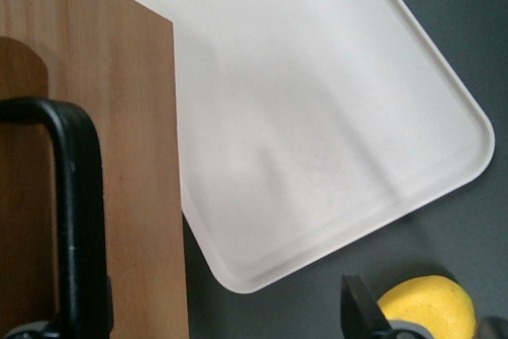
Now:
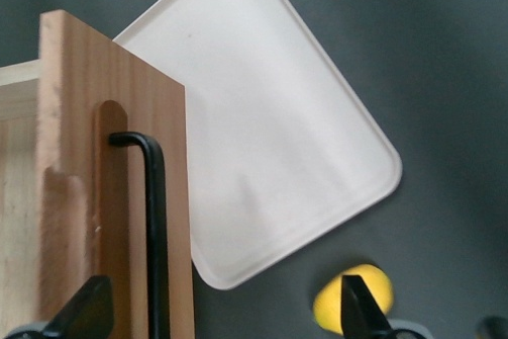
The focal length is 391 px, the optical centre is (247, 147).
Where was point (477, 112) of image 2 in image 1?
out of view
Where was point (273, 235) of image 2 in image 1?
[306, 228]
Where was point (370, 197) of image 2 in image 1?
[444, 183]
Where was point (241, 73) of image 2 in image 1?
[266, 10]
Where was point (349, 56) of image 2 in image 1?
out of view
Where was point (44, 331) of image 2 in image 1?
on the gripper
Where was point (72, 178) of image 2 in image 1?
out of view
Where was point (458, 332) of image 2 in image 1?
out of view
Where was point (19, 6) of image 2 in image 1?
out of view
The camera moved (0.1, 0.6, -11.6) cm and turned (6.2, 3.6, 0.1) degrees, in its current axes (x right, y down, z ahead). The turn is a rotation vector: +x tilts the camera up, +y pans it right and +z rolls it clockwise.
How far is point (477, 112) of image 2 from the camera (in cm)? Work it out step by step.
In image 1: out of view, so can't triangulate
Depth by eye: about 39.3 cm
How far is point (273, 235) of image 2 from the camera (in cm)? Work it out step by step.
In image 1: (306, 228)
Lens distortion: small
With the camera's turn undone = (306, 228) rotated by (-6.2, -3.6, -0.1) degrees = (283, 272)
Disparity in y = 272 - 235 = 37 px
Pixels from centre = 272 - 147 = 125 px
Depth = (focal length * move down - pixels from centre * move ahead) / disparity = (391 * 0.6 - 125 * (-11.6)) / 37 = (234.6 - (-1450)) / 37 = 1684.6 / 37 = 45.5 cm
